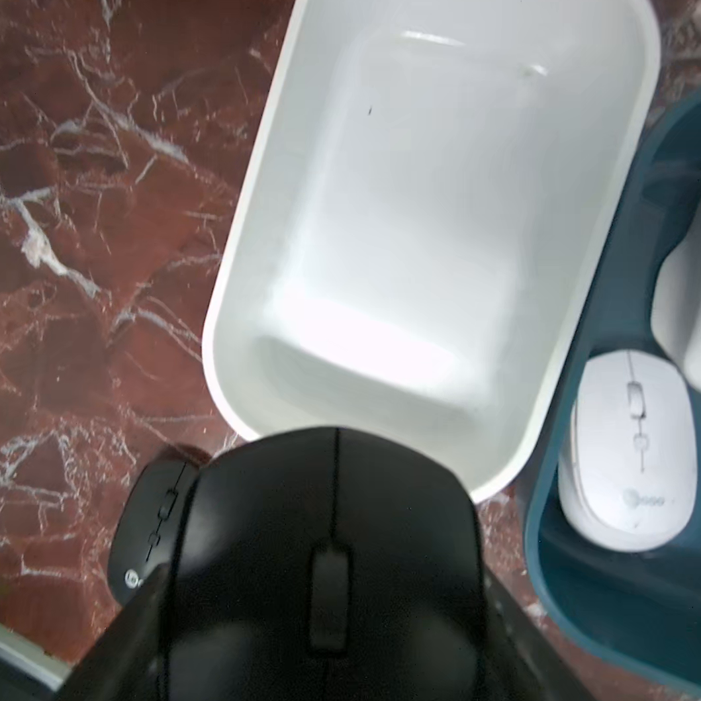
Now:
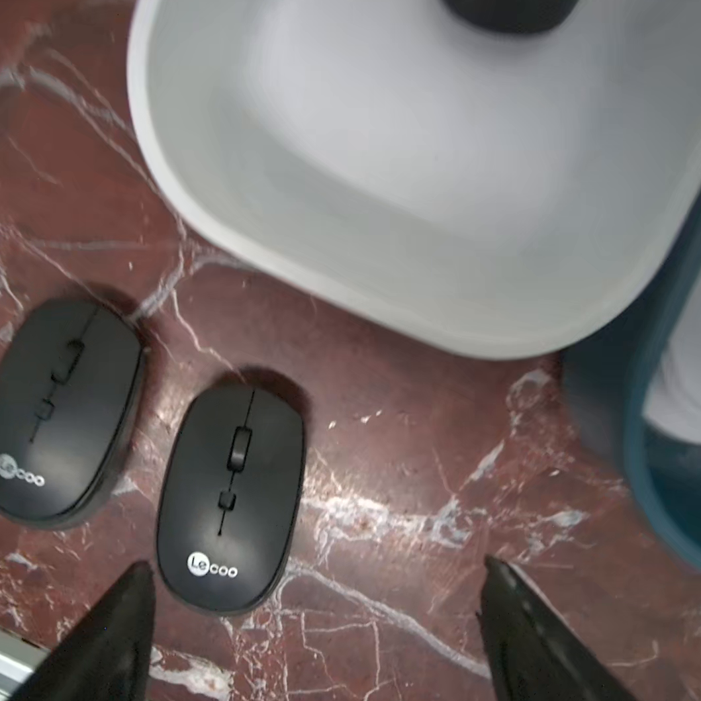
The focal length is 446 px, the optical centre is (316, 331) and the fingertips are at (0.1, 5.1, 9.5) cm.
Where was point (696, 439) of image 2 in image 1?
[619, 549]
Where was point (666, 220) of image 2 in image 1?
[533, 418]
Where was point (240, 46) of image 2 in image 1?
[264, 293]
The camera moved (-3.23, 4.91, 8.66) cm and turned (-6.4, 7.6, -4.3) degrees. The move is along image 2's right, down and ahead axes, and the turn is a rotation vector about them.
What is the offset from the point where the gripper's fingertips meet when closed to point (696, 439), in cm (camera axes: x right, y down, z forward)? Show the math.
In image 1: (619, 549)
Lens distortion: small
Corrected for the turn = (619, 549) rotated by (6.4, -7.6, 4.3) degrees = (515, 495)
Disparity in x = 515 - 696 = -181 px
Pixels from centre = 515 - 316 = 199 px
Depth = (focal length * move right - pixels from centre * move ahead) / disparity = (446 * (-3.23) - 199 * 8.66) / (-181) = (-1440.58 - 1723.34) / (-181) = -3163.92 / (-181) = 17.5 cm
Right of the camera: about 14.9 cm
Down from the camera: about 4.0 cm
From the fingertips = (right, down, depth) - fingertips = (14.9, 4.0, 17.5) - (0.1, 5.1, 9.5) = (14.8, -1.1, 8.0) cm
Would the fingertips close on that exact spot? no
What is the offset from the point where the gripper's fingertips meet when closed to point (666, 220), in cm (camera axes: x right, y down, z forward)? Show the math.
In image 1: (533, 418)
Lens distortion: small
Corrected for the turn = (533, 418) rotated by (6.4, -7.6, 4.3) degrees = (456, 377)
Disparity in x = 456 - 666 = -210 px
Pixels from centre = 456 - 316 = 140 px
Depth = (focal length * move right - pixels from centre * move ahead) / disparity = (446 * (-3.23) - 140 * 8.66) / (-210) = (-1440.58 - 1212.4) / (-210) = -2652.98 / (-210) = 12.6 cm
Right of the camera: about 9.9 cm
Down from the camera: about -2.9 cm
From the fingertips = (right, down, depth) - fingertips = (9.9, -2.9, 12.6) - (0.1, 5.1, 9.5) = (9.8, -8.0, 3.1) cm
Would the fingertips close on that exact spot? no
